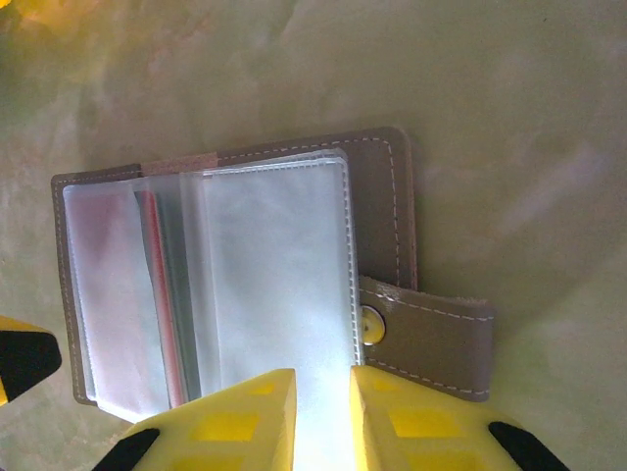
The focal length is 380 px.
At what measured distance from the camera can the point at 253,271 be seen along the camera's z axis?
107 millimetres

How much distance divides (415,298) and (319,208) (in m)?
0.031

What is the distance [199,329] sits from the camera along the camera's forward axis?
124 mm

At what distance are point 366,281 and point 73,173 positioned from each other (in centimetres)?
14.8

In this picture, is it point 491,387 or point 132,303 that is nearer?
point 491,387

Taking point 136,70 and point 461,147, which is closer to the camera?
point 461,147

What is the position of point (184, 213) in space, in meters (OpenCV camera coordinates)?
(-0.041, -0.007, 0.120)

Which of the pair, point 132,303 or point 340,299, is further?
point 132,303

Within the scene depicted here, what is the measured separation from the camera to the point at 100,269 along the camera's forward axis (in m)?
0.149

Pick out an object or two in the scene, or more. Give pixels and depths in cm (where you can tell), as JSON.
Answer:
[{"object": "clear sleeve", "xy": [279, 275]}, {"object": "snap strap", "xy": [421, 339], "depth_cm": 8.5}]

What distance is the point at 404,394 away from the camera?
7.5 centimetres

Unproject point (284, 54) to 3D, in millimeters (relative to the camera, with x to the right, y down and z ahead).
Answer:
(-9, -50, 106)

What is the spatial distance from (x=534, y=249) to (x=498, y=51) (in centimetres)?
4.2

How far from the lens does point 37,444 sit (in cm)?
22.7

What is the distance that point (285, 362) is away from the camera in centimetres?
10.6

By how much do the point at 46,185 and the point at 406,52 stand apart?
17.9 centimetres

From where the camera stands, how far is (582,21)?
72 millimetres

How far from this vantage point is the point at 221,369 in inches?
4.74
